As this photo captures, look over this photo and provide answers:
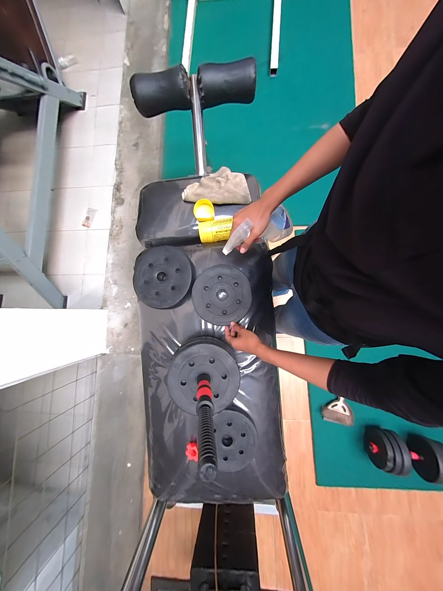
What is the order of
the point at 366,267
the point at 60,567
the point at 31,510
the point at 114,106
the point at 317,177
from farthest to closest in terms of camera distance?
the point at 114,106
the point at 31,510
the point at 60,567
the point at 317,177
the point at 366,267

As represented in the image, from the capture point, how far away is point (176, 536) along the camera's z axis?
1.140 metres

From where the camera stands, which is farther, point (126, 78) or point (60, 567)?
point (126, 78)

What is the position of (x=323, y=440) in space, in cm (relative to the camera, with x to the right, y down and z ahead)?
(62.0, 88.3, 116.3)

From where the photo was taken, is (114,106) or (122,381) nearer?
(122,381)

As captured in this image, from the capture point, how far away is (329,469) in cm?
112.7

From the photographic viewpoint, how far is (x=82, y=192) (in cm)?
168.6

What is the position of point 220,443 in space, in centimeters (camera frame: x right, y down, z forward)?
(-0.3, 41.9, 54.2)

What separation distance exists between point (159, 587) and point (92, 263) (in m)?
2.087

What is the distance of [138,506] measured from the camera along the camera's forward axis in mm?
1149

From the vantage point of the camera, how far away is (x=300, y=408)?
119.1 cm

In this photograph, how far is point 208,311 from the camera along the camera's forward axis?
0.557 m

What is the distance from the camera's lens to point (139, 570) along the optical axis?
52.4cm

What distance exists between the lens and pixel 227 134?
4.200 feet

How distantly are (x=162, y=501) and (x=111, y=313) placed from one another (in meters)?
0.988

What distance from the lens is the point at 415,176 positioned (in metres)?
0.162

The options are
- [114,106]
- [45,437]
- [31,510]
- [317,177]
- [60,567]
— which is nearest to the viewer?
[317,177]

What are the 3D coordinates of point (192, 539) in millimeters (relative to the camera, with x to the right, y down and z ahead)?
(-167, 1395, 1094)

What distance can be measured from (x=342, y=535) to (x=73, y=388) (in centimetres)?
195.2

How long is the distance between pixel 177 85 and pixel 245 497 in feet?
4.831

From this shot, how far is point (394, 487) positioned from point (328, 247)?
1620 millimetres

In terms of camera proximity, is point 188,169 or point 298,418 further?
point 188,169

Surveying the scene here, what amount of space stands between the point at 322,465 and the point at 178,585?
3.311ft
